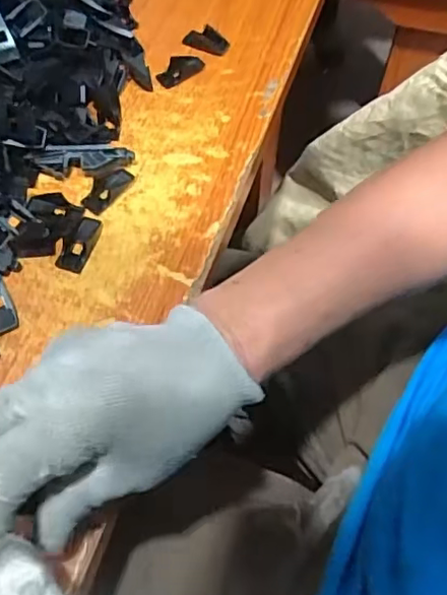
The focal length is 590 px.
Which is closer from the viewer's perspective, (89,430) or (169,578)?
(89,430)

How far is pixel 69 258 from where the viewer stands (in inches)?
15.38

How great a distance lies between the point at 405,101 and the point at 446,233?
0.644 feet

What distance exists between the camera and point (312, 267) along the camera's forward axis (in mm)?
314

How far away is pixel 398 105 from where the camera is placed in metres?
0.483

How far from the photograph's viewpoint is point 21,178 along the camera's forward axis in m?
0.402

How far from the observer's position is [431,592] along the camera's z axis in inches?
12.32

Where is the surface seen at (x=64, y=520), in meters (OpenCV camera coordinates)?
(-0.073, 0.099, 0.281)

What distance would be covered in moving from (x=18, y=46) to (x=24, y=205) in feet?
0.423

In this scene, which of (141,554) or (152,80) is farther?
(152,80)

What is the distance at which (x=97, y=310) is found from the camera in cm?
37.7

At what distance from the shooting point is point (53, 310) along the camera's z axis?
14.84 inches

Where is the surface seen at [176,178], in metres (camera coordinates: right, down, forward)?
(-0.036, -0.091, 0.431)

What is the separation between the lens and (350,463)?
1.475ft

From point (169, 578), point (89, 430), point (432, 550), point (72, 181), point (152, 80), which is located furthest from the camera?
point (152, 80)

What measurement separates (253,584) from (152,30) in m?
0.435

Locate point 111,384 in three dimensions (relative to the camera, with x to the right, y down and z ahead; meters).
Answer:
(-0.048, 0.035, 0.256)

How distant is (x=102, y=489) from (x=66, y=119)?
271 mm

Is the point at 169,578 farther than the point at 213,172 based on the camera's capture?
No

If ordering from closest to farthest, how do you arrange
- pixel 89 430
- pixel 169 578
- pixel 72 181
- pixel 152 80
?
1. pixel 89 430
2. pixel 169 578
3. pixel 72 181
4. pixel 152 80

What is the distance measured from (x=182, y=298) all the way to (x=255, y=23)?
0.298m

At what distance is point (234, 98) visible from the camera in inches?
18.51

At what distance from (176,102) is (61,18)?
0.390ft
